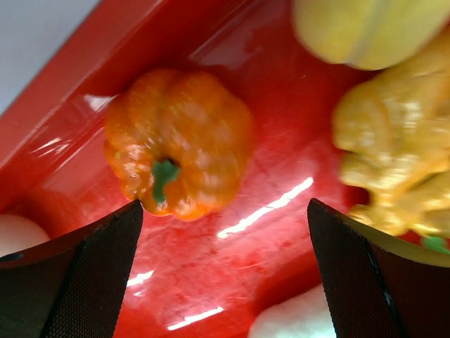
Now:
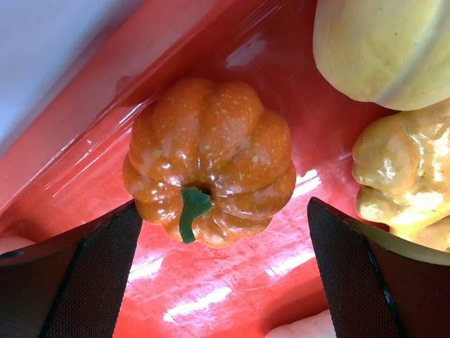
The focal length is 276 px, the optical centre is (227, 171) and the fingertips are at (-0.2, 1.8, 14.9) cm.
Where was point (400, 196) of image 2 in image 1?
[378, 158]
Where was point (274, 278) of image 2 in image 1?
[266, 255]
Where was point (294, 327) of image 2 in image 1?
[286, 303]
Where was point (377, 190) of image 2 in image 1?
[357, 154]
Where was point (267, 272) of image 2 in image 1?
[259, 248]
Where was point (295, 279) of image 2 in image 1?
[286, 256]
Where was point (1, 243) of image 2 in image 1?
[2, 222]
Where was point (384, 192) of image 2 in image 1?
[363, 155]
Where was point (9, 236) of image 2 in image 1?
[9, 215]
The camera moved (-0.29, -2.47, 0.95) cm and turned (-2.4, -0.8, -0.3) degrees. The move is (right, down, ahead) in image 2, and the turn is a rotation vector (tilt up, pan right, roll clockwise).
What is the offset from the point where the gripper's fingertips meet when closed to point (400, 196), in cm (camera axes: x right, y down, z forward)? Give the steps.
Match in image 1: (378, 158)
Lens distortion: small
Without the rotation = (378, 158) rotated by (2.4, 0.8, 0.3) degrees = (384, 147)
Disparity in y = 147 - 196 = -49 px
Pixels from centre = 147 - 171 = -24 px
Depth = (focal length × move down - pixels from centre × move ahead) / disparity = (276 × (-2.47) - (-24) × 0.95) / (-49) = (-681.72 - (-22.8)) / (-49) = -658.92 / (-49) = 13.4 cm
Right of the camera = (x - centre x) × depth / focal length = (400 - 227) × 13.4 / 276 = 8.4 cm
Down from the camera = (y - centre y) × depth / focal length = (196 - 171) × 13.4 / 276 = 1.2 cm
From the fingertips = (right, down, depth) - fingertips = (8.4, 1.2, 13.4) - (-0.2, 1.8, 14.9) = (8.6, -0.6, -1.5) cm
Would closing now pinch that exact spot? no
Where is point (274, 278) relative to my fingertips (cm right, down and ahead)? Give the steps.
Match in image 1: (266, 255)
Lens distortion: small
Without the rotation = (266, 255) rotated by (2.4, 0.8, 0.3) degrees = (269, 243)
Disparity in y = 243 - 278 = -35 px
Pixels from centre = 243 - 171 = 72 px
Depth = (focal length × move down - pixels from centre × move ahead) / disparity = (276 × (-2.47) - 72 × 0.95) / (-35) = (-681.72 - 68.4) / (-35) = -750.12 / (-35) = 21.4 cm
Right of the camera = (x - centre x) × depth / focal length = (274 - 227) × 21.4 / 276 = 3.6 cm
Down from the camera = (y - centre y) × depth / focal length = (278 - 171) × 21.4 / 276 = 8.3 cm
From the fingertips = (right, down, depth) - fingertips = (3.6, 8.3, 21.4) - (-0.2, 1.8, 14.9) = (3.8, 6.5, 6.5) cm
Would closing now pinch that exact spot? no
